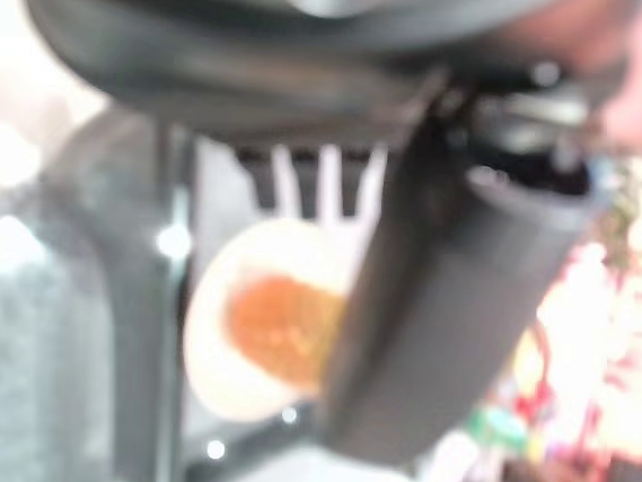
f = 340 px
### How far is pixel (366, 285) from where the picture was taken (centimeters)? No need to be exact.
Roughly 7 centimetres from the viewpoint.

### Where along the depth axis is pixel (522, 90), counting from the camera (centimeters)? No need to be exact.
Close to 5 centimetres.

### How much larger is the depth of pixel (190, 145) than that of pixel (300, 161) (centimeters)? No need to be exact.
10 centimetres more distance.

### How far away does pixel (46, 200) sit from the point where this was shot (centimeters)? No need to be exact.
Depth: 21 centimetres.

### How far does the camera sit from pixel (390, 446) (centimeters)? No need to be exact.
Somewhere near 8 centimetres.

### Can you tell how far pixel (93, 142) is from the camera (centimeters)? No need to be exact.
Looks like 23 centimetres.

